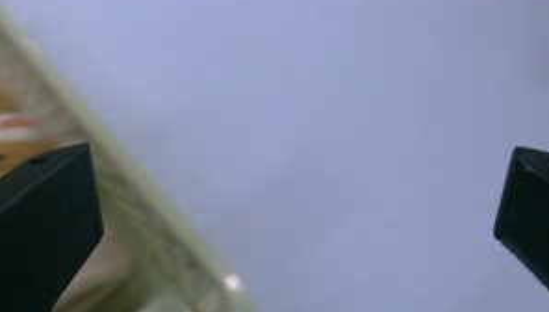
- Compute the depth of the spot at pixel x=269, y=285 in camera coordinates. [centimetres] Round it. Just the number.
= 20
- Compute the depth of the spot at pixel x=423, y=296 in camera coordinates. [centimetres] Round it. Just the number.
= 20
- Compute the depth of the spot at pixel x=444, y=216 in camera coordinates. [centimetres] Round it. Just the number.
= 23
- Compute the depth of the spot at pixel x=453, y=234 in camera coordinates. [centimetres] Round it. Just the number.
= 23
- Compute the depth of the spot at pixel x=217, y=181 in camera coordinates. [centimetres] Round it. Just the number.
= 23
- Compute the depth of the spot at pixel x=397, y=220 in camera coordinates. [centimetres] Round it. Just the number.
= 23
